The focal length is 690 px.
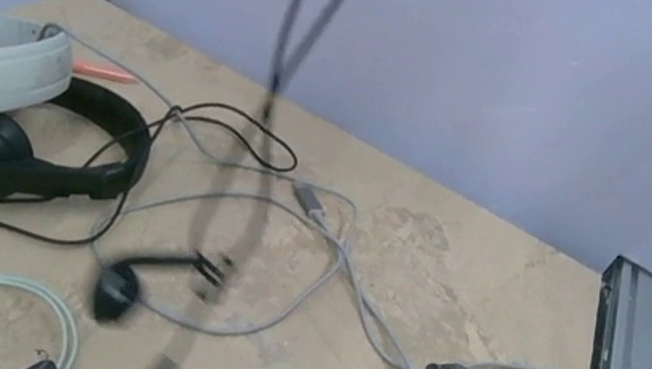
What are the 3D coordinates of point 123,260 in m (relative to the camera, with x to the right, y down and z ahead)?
(-0.158, 0.059, 0.518)

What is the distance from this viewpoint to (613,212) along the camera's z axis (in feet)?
2.506

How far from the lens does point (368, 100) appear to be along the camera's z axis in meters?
0.818

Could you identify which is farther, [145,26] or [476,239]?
[145,26]

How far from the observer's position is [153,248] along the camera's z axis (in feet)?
1.774

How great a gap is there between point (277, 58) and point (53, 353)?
503mm

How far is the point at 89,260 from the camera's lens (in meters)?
0.506

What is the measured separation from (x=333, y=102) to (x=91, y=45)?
0.282 m

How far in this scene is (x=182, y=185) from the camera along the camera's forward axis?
2.021ft

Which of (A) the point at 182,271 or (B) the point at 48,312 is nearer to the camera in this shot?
(B) the point at 48,312

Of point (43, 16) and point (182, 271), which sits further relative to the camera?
point (43, 16)

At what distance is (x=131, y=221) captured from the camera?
55.6 cm

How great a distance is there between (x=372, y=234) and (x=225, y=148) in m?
0.170

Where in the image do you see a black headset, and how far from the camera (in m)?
(19, 155), 0.493 m

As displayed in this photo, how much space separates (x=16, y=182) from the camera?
1.604 ft

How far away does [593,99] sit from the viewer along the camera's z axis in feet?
2.371

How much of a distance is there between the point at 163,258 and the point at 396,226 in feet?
0.828

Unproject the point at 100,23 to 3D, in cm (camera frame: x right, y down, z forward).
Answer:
(-26.1, -18.4, 80.0)
